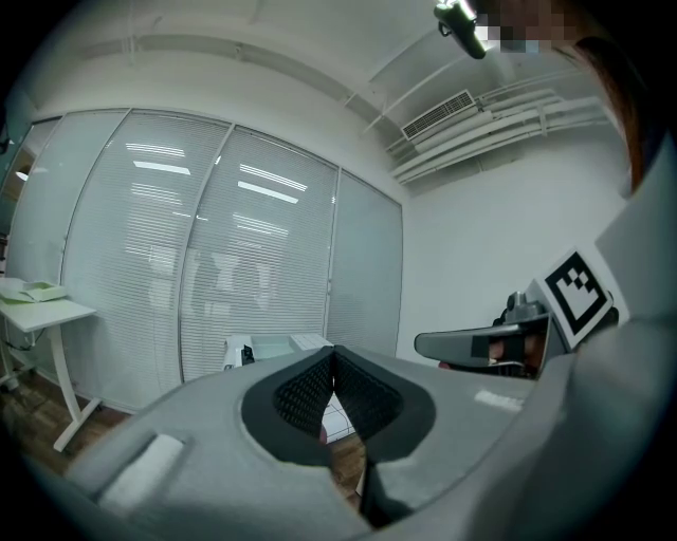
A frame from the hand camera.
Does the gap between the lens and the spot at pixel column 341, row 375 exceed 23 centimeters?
Nope.

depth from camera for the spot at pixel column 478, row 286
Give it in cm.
129.2 centimeters.

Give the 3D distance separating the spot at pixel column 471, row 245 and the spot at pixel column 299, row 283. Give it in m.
1.773 meters.

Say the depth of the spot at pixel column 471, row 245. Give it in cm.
141.1 centimeters.

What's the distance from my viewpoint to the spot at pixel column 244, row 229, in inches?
39.5 inches.

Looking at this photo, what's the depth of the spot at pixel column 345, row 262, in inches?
56.4 inches.

